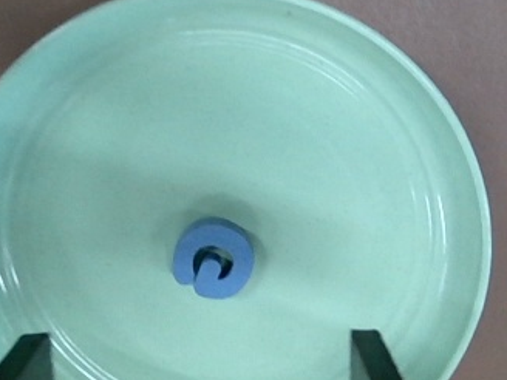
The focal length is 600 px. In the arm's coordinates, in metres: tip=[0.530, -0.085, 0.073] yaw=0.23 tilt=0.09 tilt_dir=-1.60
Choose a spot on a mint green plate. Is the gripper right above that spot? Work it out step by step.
Mint green plate: pixel (360, 161)
Where the gripper would land: (214, 252)
Offset right in the picture ≈ 0.056 m
Offset up in the picture ≈ 0.034 m
Picture right, in the arm's axes = (cos(yaw), sin(yaw)) = (cos(0.23), sin(0.23)) = (0.974, 0.228)
Picture up, in the arm's axes = (-sin(yaw), cos(yaw)) = (-0.228, 0.974)
Move = offset right × picture right + offset up × picture up = 0.056 × (0.974, 0.228) + 0.034 × (-0.228, 0.974) = (0.047, 0.046) m
New position = tip + move = (0.530, -0.085) + (0.047, 0.046) = (0.577, -0.039) m
Length of the move = √(0.047² + 0.046²) = 0.066 m
Lined up (within 0.02 m)? 0.066 ≥ 0.02, so no
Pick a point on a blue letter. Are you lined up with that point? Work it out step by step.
Blue letter: pixel (214, 258)
Where the gripper would land: (214, 252)
Offset right in the picture ≈ 0.000 m
Offset up in the picture ≈ -0.003 m
Picture right, in the arm's axes = (cos(yaw), sin(yaw)) = (cos(0.23), sin(0.23)) = (0.974, 0.228)
Picture up, in the arm's axes = (-sin(yaw), cos(yaw)) = (-0.228, 0.974)
Move = offset right × picture right + offset up × picture up = 0.000 × (0.974, 0.228) + (-0.003) × (-0.228, 0.974) = (0.001, -0.003) m
New position = tip + move = (0.530, -0.085) + (0.001, -0.003) = (0.531, -0.088) m
Length of the move = √(0.001² + (-0.003)²) = 0.003 m
Lined up (within 0.02 m)? 0.003 < 0.02, so yes
